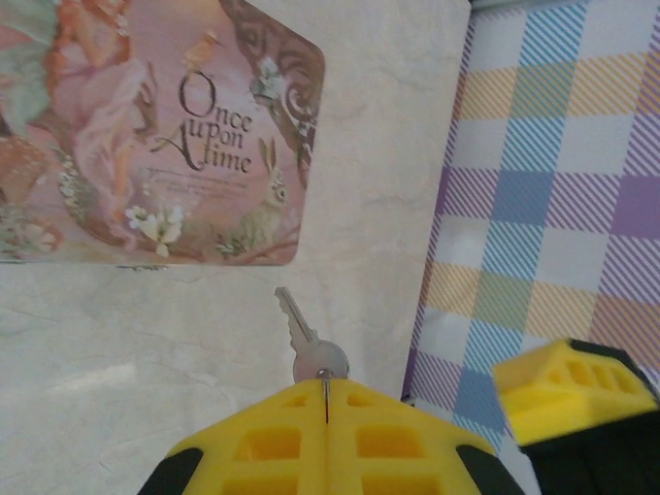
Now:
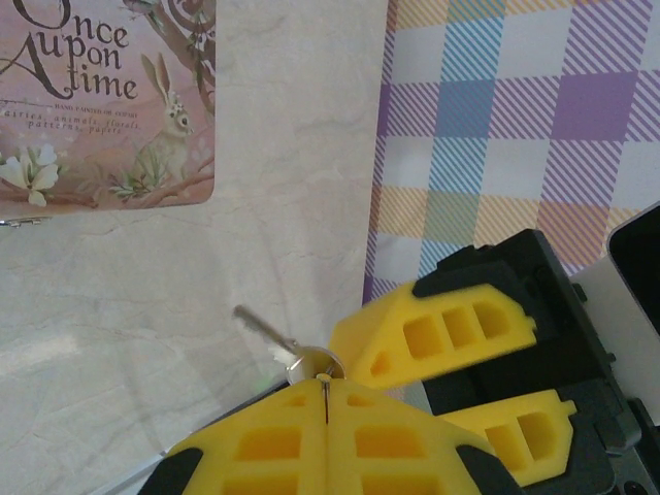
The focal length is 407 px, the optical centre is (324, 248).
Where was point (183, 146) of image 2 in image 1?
[277, 215]
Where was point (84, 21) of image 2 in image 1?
[222, 111]
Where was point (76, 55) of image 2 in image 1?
[212, 136]
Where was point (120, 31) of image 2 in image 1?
[246, 119]
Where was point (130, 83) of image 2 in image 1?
[246, 159]
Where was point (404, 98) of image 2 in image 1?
[463, 181]
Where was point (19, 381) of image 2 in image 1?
[98, 408]
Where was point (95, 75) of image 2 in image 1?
[222, 153]
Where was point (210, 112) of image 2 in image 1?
[303, 187]
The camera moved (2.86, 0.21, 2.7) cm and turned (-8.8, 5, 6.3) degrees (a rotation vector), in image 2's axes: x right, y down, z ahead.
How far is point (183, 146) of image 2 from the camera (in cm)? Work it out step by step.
Match in image 1: (277, 215)
Lens distortion: small
With the camera's turn undone = (277, 215) rotated by (8.8, -5, -6.3) degrees = (232, 158)
Parallax in x = 232 - 183 = 49 px
Pixels from centre = 232 - 324 = -92 px
Depth = (focal length · move right - pixels from centre · move ahead) / parallax = (407 · 2.86 - (-92) · 2.7) / 49 = (1164.02 - (-248.4)) / 49 = 1412.42 / 49 = 28.8 cm
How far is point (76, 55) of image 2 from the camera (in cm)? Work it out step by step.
Match in image 1: (212, 136)
Lens distortion: small
With the camera's turn undone = (212, 136) rotated by (8.8, -5, -6.3) degrees = (149, 77)
Parallax in x = 149 - 76 = 73 px
Pixels from centre = 149 - 324 = -175 px
Depth = (focal length · move right - pixels from centre · move ahead) / parallax = (407 · 2.86 - (-175) · 2.7) / 73 = (1164.02 - (-472.5)) / 73 = 1636.52 / 73 = 22.4 cm
